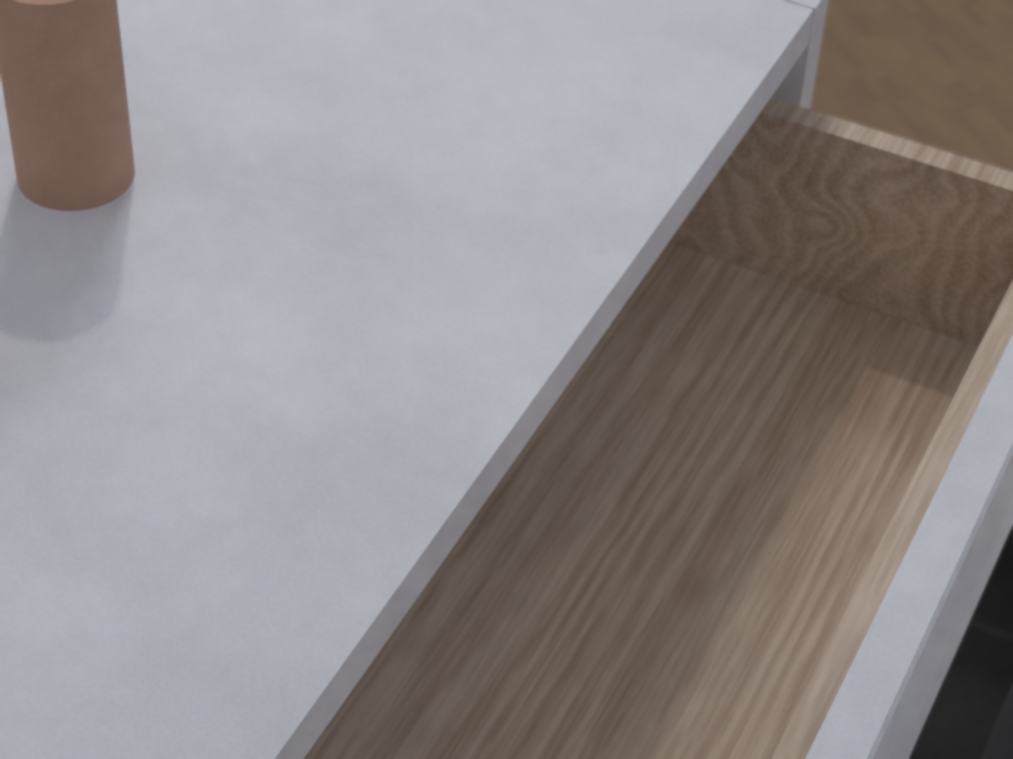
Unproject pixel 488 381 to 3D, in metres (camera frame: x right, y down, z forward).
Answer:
(-0.004, 0.001, 0.479)

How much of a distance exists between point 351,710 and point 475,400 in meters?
0.092

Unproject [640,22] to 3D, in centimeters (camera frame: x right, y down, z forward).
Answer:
(3.7, -9.9, 58.6)

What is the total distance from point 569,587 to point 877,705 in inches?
5.10

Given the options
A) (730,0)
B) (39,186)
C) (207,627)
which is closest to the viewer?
(207,627)

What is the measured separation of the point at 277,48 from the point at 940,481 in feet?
0.695

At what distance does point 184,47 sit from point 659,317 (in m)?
0.160

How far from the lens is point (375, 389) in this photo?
18.72 inches

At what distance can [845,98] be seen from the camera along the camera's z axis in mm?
2766

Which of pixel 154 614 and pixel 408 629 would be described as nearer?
pixel 154 614

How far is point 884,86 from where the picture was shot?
2789mm

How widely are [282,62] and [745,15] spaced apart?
5.12 inches

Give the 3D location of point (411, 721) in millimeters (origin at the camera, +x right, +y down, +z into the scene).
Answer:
(-23, 83, 514)

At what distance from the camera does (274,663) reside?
418 mm

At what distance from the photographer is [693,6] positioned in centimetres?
59.3

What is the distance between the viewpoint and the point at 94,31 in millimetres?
487

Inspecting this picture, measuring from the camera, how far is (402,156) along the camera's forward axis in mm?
538

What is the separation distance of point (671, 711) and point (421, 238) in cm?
13.1

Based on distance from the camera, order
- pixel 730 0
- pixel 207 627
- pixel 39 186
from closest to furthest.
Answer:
pixel 207 627 < pixel 39 186 < pixel 730 0

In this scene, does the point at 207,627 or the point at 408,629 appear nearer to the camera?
the point at 207,627

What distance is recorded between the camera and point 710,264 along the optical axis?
2.113ft

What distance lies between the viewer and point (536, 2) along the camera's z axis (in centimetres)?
59.2
